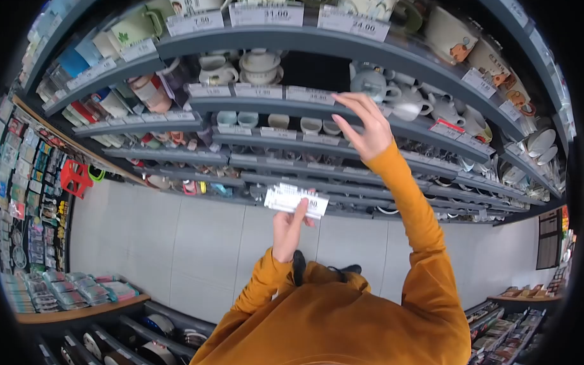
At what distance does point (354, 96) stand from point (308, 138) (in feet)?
0.85

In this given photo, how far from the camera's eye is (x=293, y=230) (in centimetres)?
33.8

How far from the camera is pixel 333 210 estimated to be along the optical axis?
4.554 feet

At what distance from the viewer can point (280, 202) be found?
0.35 m

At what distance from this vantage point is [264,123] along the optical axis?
548mm

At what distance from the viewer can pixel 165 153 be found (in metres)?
0.72

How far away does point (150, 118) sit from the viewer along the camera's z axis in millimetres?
463

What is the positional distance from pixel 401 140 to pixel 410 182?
30.8 cm

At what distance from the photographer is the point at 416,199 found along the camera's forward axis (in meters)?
0.30

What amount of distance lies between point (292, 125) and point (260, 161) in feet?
0.83

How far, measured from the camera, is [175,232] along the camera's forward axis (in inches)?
57.37

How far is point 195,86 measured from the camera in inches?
13.68

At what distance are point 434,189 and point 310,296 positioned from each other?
0.79 m

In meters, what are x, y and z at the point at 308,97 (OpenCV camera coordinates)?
(0.034, -0.172, 0.372)

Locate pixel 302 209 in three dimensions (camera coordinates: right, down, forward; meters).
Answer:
(0.018, 0.049, 0.350)

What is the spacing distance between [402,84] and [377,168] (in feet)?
0.78

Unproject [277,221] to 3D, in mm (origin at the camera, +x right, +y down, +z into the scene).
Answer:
(-27, 71, 350)

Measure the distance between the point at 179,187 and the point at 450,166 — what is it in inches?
68.13
